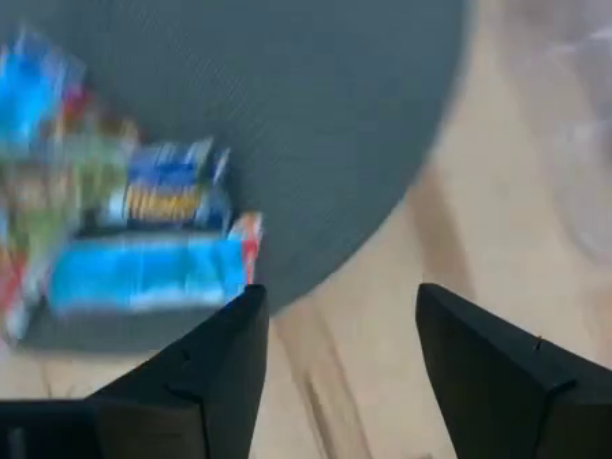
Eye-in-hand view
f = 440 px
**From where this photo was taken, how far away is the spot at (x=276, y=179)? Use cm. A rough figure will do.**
about 22 cm

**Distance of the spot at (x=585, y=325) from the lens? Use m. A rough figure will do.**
about 0.21 m

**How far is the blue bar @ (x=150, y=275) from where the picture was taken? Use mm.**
about 205 mm

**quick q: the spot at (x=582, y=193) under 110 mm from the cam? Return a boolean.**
false

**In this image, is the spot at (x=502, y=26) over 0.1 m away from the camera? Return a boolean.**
true

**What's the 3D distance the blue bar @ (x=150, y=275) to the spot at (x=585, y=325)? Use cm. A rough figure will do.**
about 21 cm

